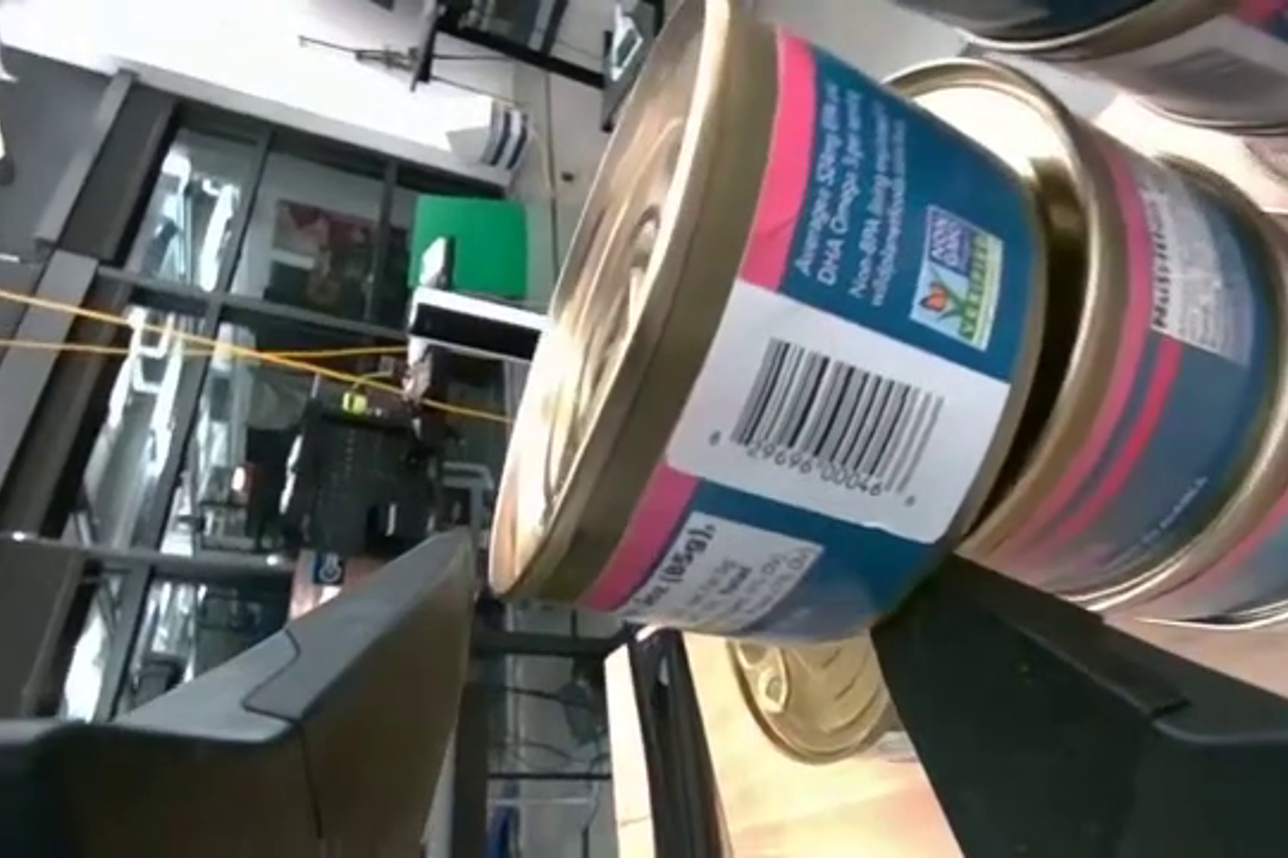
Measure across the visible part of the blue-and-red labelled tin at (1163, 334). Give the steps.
Real size ≈ 6.3 cm
Opposite edges: (1094, 595), (1204, 183)
Size in pixels = √((1204 − 1094)² + (595 − 183)²) = 426 px
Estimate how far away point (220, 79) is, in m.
4.05
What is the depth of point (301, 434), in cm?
230.5
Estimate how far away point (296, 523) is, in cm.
219.7
